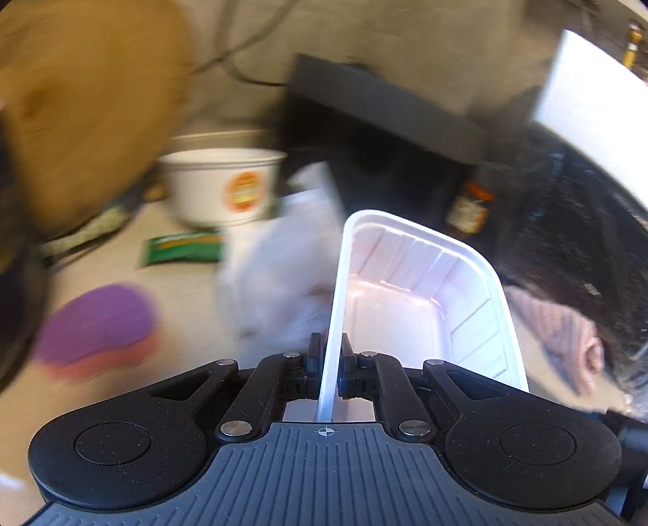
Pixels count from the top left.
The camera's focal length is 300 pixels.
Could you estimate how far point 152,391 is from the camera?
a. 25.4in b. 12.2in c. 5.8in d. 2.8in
d.
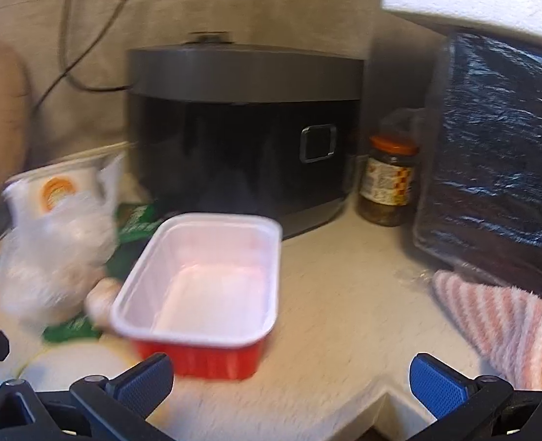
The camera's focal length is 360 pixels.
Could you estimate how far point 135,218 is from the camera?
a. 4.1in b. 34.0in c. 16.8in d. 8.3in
c.
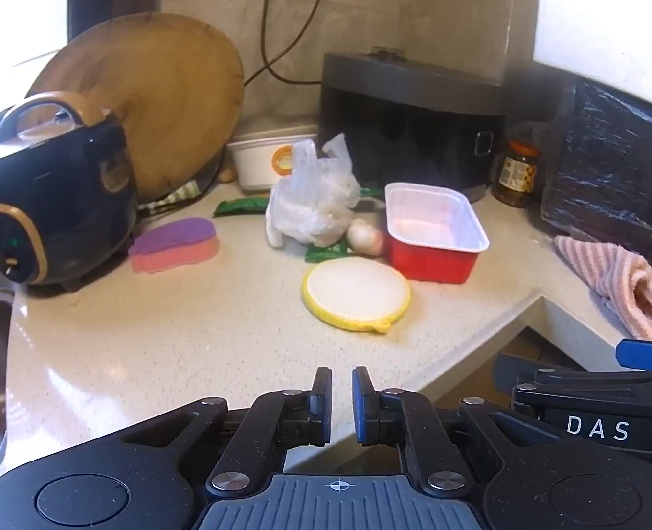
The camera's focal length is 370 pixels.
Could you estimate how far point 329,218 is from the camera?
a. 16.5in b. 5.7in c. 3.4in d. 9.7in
a.
